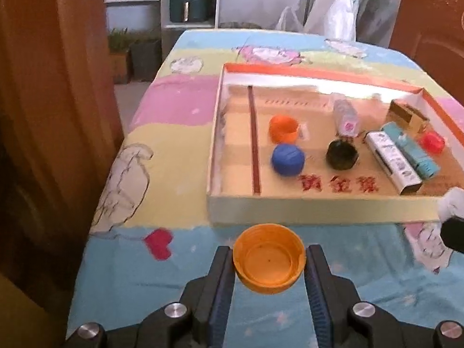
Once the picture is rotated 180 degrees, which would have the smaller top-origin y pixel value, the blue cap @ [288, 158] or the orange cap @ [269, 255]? The orange cap.
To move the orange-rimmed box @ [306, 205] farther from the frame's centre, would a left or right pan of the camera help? Left.
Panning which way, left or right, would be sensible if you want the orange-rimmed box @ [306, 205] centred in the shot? Right.
